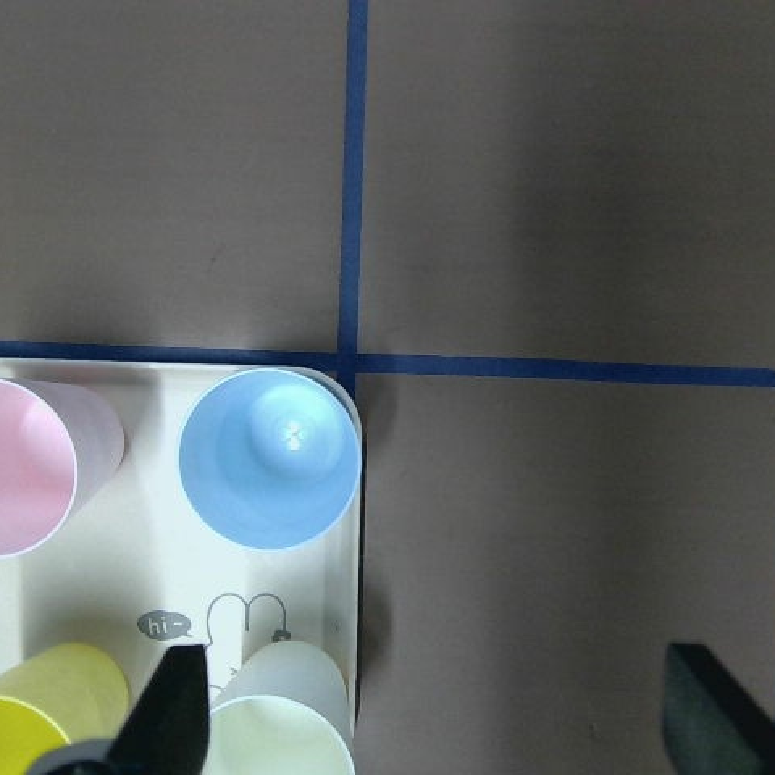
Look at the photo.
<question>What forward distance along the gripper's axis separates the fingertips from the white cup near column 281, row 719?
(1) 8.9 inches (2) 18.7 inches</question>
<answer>(1) 8.9 inches</answer>
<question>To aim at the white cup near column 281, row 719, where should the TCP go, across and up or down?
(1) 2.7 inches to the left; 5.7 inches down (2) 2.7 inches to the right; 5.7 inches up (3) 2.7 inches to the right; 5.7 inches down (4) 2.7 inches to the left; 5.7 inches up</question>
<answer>(1) 2.7 inches to the left; 5.7 inches down</answer>
